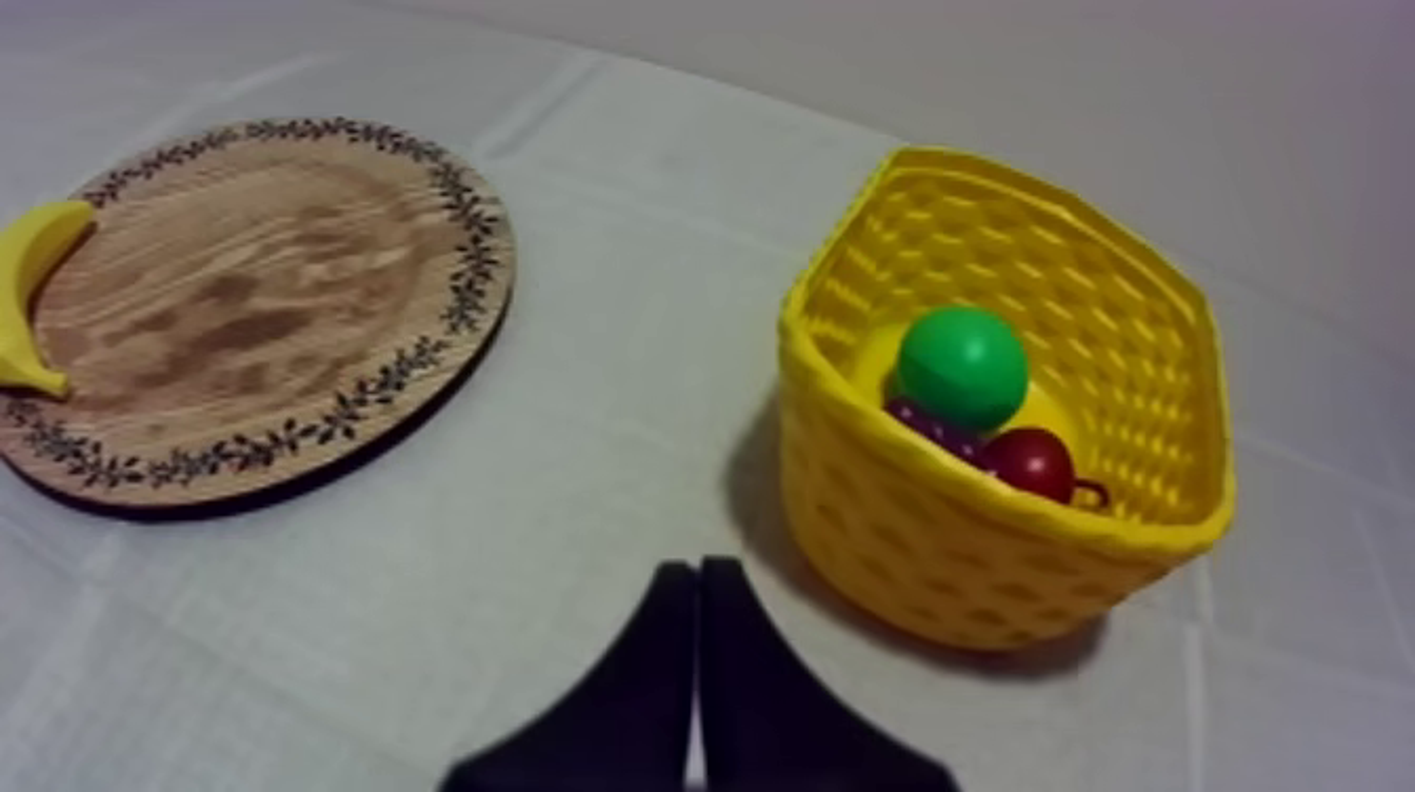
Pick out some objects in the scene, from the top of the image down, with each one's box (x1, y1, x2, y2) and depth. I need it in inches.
1. round wooden board: [0, 118, 514, 508], 13.8 in
2. yellow plastic basket: [779, 150, 1236, 649], 15.3 in
3. green ball: [897, 308, 1028, 432], 13.8 in
4. purple toy grapes: [884, 396, 981, 463], 13.3 in
5. red toy fruit: [979, 428, 1110, 508], 13.1 in

